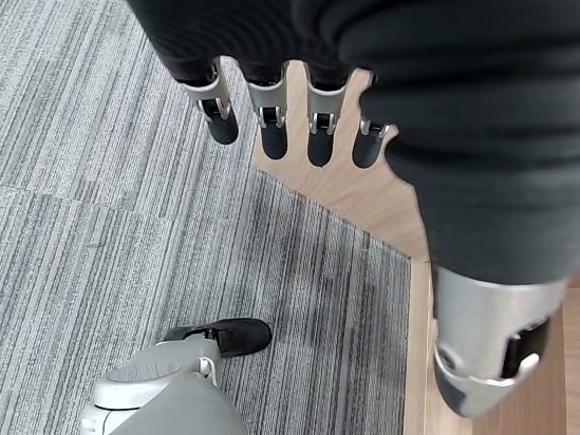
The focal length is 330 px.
[request] The point at x=156, y=199 or the point at x=166, y=7: which one is nearer the camera? Answer in a sentence.
[reply] In this photo, of the point at x=156, y=199 and the point at x=166, y=7, the one closer to the camera is the point at x=166, y=7.
[request] Please verify whether the lens is less than 110 centimetres from the point at x=273, y=308. Answer yes or no.
[reply] yes
[request] From the camera's point of view, which is nearer: the point at x=453, y=348 or the point at x=375, y=256? Answer in a sentence.
[reply] Between the point at x=453, y=348 and the point at x=375, y=256, the lens is nearest to the point at x=453, y=348.
[request] i need the depth for the point at x=42, y=10
[centimeters] Answer in a sentence.
[reply] The point at x=42, y=10 sits 65.2 centimetres from the camera.
